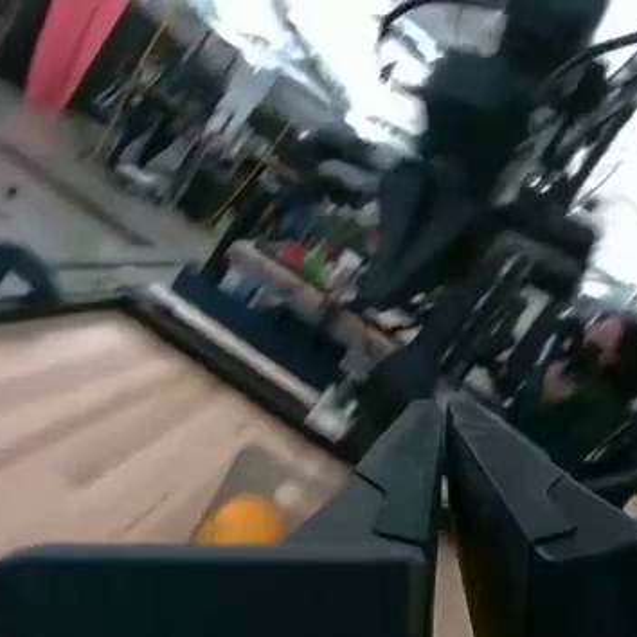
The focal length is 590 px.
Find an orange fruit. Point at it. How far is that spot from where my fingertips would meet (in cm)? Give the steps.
Where the fingertips would meet: pixel (448, 431), depth ≈ 11.0 cm
Orange fruit: pixel (243, 524), depth ≈ 40.8 cm
Forward = object depth - fingertip depth = 40.8 - 11.0 = 29.8 cm
Right of the fingertips ≈ -11.5 cm
Down from the fingertips ≈ 11.8 cm
Total distance = √(forward² + right² + down²) = √(29.8² + (-11.5)² + 11.8²) = 34.1 cm
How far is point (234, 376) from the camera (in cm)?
75.2
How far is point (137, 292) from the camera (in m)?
0.79
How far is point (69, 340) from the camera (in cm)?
59.6
